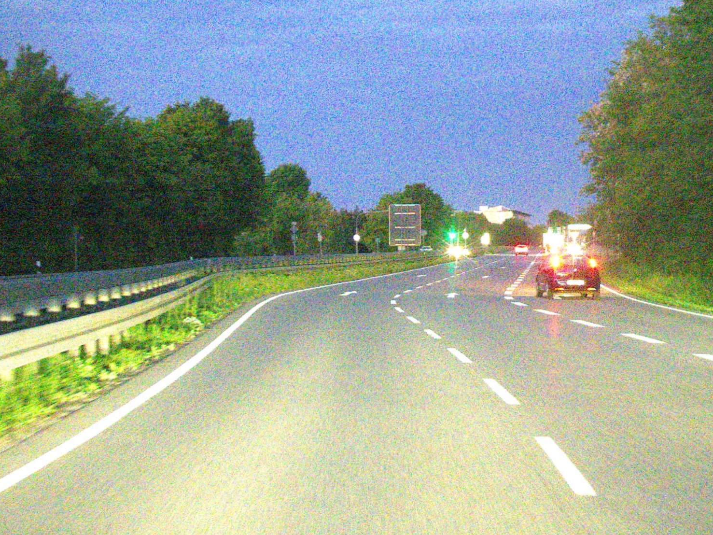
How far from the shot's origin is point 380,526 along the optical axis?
9296 millimetres

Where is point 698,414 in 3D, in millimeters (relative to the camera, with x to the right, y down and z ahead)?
(3345, 1430, 16191)

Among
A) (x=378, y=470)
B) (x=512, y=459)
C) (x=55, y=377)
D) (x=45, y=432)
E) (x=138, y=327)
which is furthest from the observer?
(x=138, y=327)

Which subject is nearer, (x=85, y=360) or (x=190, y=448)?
(x=190, y=448)

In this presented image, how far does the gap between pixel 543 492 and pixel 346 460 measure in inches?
75.5

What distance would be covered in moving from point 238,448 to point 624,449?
309cm

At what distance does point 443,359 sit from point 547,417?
7.98 meters

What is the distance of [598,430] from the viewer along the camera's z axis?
14.5 m

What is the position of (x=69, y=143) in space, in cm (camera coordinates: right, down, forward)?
(-1358, -581, 7811)

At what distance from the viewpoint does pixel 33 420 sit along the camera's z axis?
1356 centimetres

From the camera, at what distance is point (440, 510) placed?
993 cm

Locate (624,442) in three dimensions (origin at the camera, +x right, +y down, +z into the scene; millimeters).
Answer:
(2223, 1439, 13732)

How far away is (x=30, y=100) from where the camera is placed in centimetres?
6994

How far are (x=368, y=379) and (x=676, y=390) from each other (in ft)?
11.8

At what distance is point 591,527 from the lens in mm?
9353

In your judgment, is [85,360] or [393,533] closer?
[393,533]

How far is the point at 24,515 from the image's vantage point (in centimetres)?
930

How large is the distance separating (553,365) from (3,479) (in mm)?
13211

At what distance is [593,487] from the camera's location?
11055mm

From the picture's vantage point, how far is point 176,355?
23129 mm

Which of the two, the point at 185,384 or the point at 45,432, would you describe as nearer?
the point at 45,432

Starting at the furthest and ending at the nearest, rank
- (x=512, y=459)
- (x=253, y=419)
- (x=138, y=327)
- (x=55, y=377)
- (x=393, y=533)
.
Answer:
(x=138, y=327) > (x=55, y=377) > (x=253, y=419) > (x=512, y=459) > (x=393, y=533)

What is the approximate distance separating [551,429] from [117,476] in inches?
189
